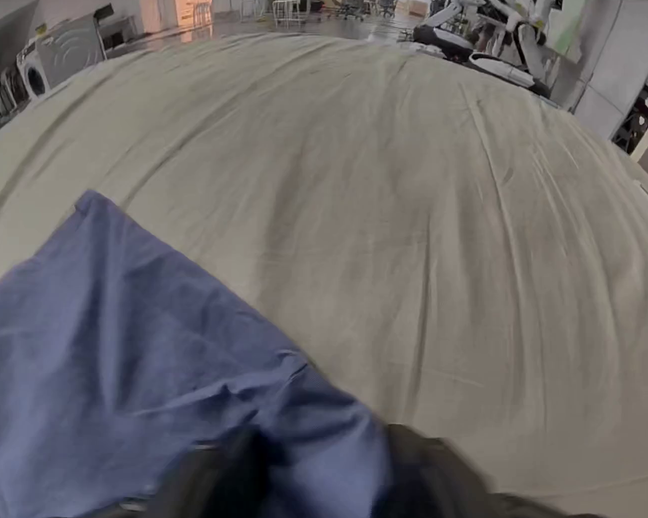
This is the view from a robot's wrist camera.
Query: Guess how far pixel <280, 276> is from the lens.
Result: ~13.7cm
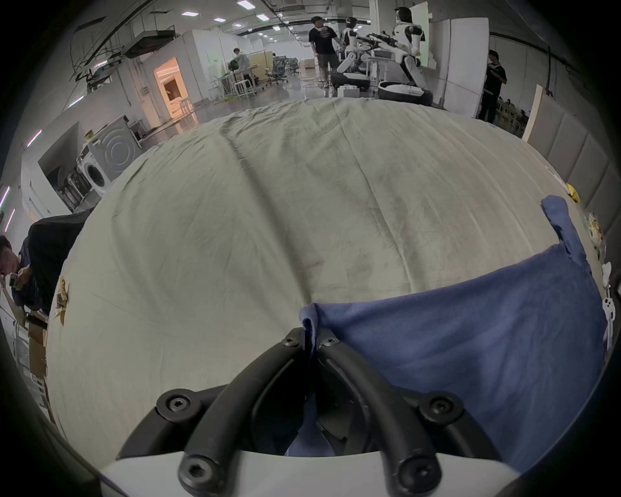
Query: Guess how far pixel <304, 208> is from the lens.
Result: ~17.4cm
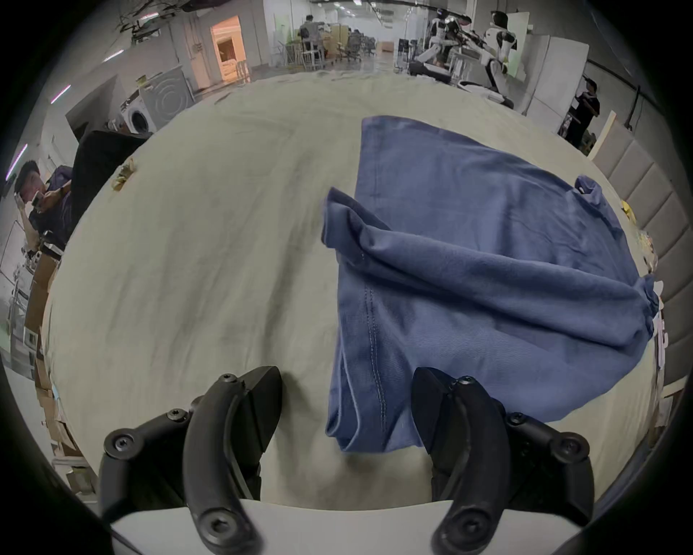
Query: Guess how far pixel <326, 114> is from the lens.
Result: ~23.9cm
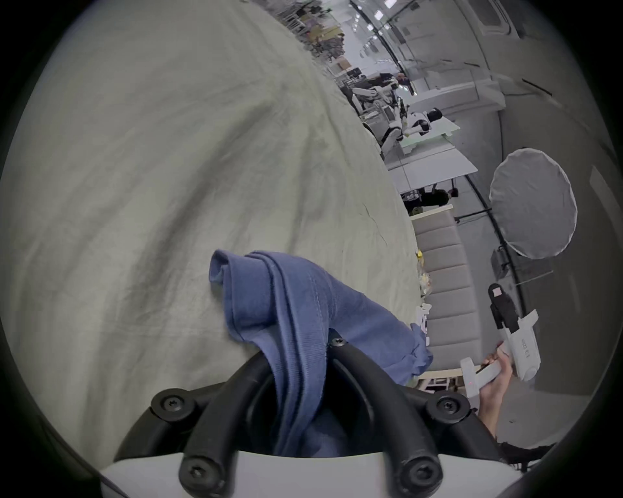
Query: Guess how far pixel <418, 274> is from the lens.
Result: ~93.3cm
